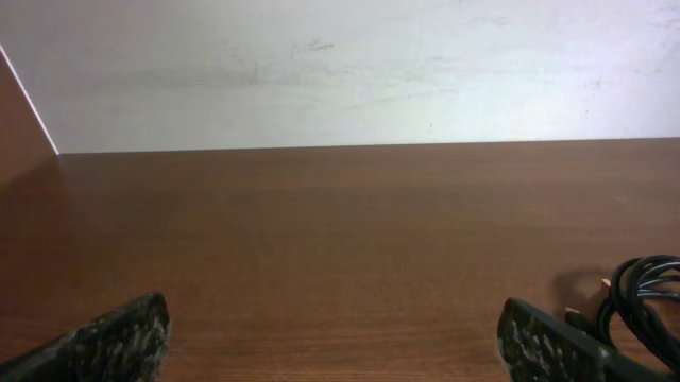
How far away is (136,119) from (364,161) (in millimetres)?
416

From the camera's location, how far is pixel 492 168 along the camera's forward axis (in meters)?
0.53

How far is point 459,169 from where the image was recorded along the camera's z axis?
0.53 metres

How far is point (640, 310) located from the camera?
248 mm

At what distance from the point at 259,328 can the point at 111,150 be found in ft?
1.77

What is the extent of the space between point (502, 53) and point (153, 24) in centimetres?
55.0

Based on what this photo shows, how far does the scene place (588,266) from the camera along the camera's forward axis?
34.1cm

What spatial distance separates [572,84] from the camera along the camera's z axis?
0.56 meters

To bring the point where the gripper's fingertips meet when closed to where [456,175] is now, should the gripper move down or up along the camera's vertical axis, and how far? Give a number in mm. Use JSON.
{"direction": "up", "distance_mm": 58}

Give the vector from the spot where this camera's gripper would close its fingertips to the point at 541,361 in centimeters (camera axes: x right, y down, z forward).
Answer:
(4.7, 0.6, -1.6)

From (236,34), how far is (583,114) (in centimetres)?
59.5

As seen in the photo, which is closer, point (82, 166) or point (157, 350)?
point (157, 350)

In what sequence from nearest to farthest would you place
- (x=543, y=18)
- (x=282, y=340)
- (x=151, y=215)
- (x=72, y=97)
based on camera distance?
(x=282, y=340) → (x=151, y=215) → (x=543, y=18) → (x=72, y=97)

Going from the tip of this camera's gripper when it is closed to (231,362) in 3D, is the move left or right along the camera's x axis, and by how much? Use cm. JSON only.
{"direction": "left", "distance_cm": 8.5}

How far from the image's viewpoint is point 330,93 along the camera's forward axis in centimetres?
58.3

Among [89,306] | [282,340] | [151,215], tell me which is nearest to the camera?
[282,340]

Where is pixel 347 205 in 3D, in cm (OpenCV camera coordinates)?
(1.0, 1.8, 45.6)

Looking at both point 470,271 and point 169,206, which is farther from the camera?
point 169,206

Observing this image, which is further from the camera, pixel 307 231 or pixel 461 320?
pixel 307 231

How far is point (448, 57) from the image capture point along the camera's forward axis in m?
0.55

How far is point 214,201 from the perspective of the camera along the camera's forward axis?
18.93 inches

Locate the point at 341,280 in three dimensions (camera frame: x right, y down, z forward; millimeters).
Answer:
(1, 88, 339)

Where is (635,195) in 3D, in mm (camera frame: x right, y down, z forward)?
(386, 5, 447)

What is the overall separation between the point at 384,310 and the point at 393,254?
0.253 ft

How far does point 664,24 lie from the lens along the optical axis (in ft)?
1.69

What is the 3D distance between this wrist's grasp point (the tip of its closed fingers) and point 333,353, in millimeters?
200

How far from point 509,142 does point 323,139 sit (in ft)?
1.08
